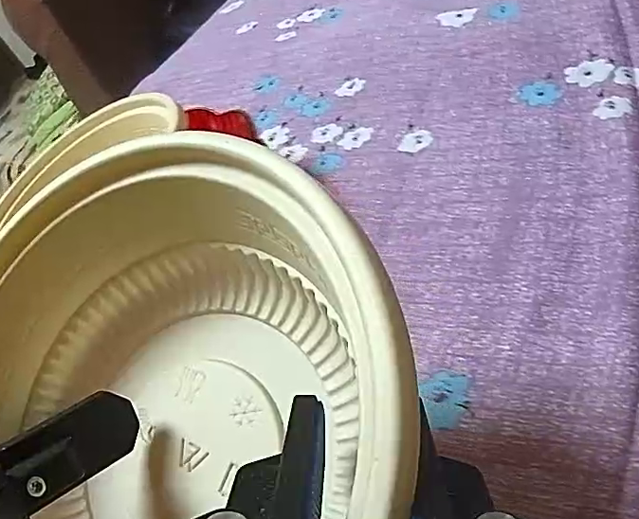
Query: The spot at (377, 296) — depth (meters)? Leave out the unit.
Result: 0.098
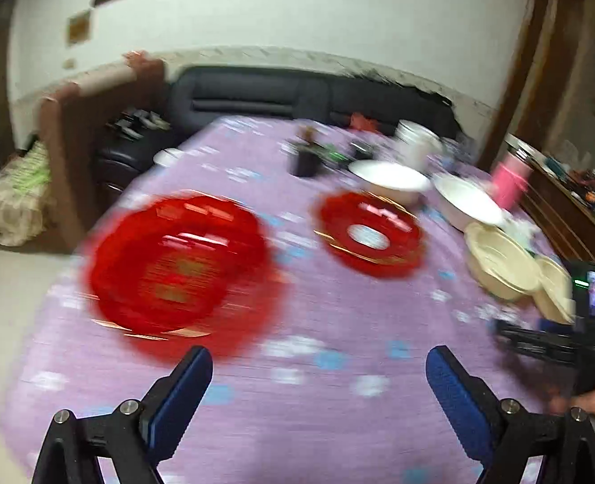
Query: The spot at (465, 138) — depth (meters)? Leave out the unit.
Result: 0.603
